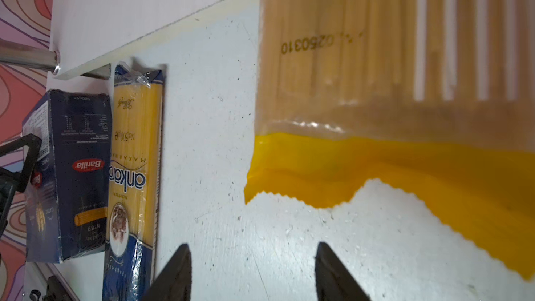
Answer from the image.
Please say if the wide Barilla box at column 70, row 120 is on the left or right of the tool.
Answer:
Left.
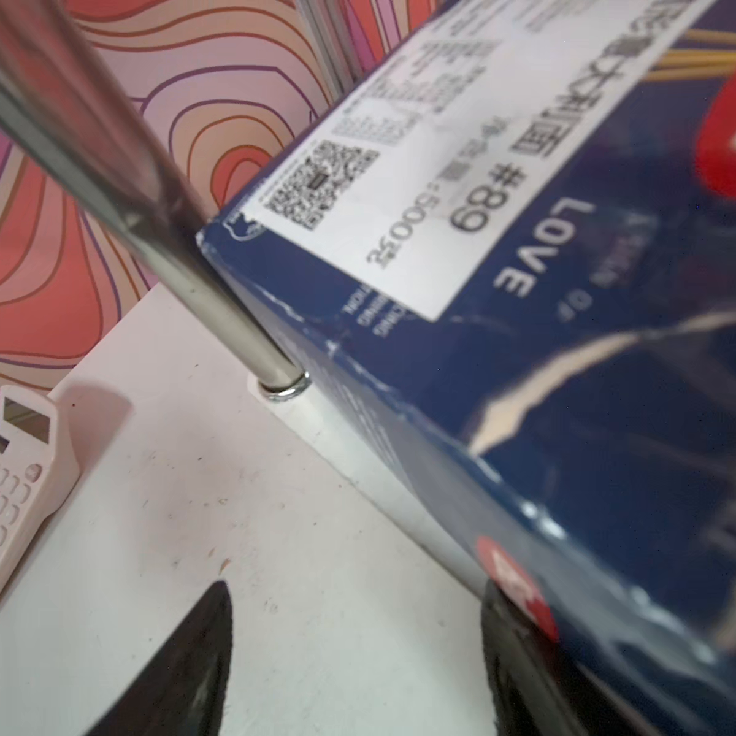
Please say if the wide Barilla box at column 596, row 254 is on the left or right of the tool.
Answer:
Right.
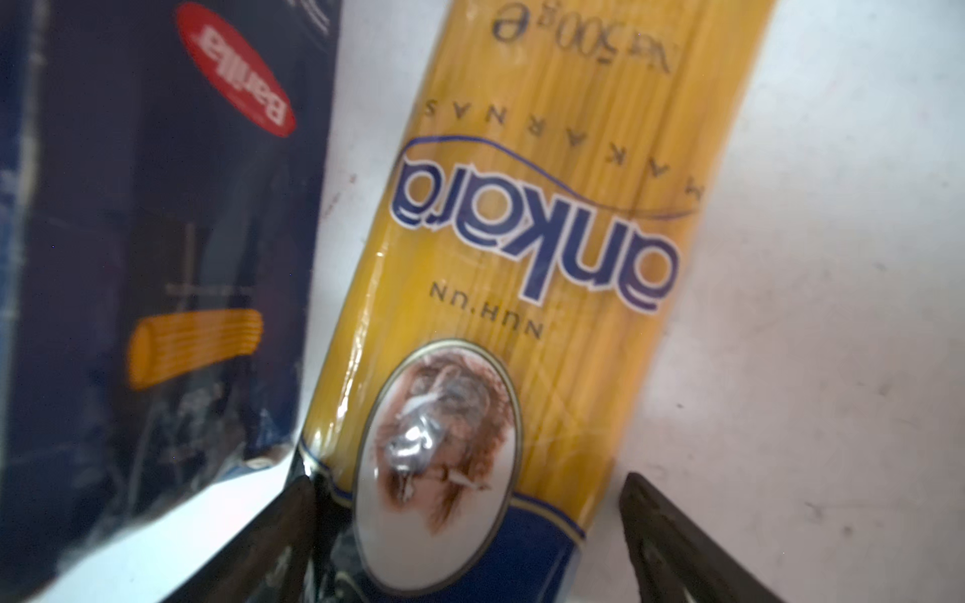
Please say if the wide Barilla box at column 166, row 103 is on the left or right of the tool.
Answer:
Left.
